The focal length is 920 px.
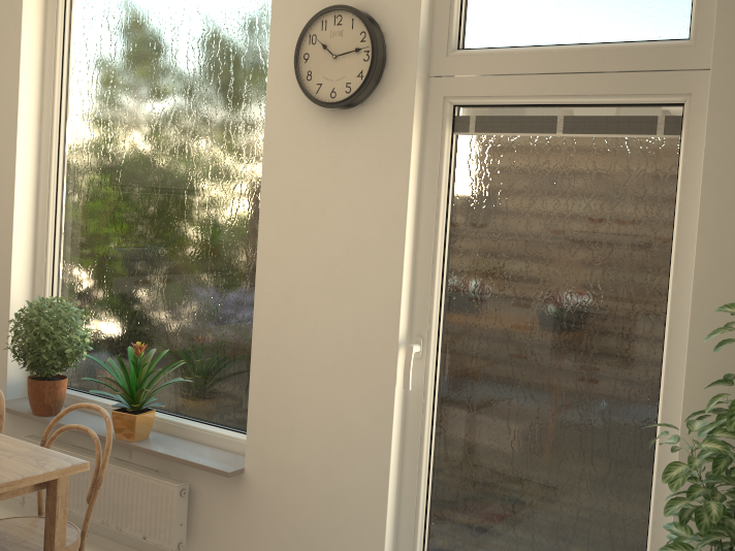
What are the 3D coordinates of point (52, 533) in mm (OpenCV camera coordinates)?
(-985, 807, 2867)

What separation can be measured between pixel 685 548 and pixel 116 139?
3083mm

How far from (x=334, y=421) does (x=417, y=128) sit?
1.12m

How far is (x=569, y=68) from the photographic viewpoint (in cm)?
295

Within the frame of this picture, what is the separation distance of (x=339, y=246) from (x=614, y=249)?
39.3 inches

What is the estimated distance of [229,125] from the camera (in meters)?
3.88

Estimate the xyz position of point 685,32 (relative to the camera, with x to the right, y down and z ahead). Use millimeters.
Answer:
(969, -740, 2779)

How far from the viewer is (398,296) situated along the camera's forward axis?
324 cm

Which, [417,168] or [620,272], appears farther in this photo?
[417,168]

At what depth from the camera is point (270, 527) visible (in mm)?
3589

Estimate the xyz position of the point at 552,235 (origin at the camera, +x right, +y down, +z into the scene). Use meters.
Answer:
(0.61, -0.13, 3.04)

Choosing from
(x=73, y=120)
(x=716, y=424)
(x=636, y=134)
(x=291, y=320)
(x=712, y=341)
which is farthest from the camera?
(x=73, y=120)

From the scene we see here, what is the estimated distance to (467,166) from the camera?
320cm

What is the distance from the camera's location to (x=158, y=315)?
4.15 meters

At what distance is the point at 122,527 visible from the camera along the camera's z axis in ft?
12.8

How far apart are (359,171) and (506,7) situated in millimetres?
763

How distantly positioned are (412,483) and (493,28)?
5.36ft

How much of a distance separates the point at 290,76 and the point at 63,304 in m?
1.66

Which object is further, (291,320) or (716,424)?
(291,320)

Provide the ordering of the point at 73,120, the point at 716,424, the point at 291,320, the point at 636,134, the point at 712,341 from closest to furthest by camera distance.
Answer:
1. the point at 716,424
2. the point at 712,341
3. the point at 636,134
4. the point at 291,320
5. the point at 73,120

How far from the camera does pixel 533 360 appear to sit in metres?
3.09

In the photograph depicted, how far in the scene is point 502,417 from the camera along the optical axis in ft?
10.4

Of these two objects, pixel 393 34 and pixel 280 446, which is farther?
pixel 280 446
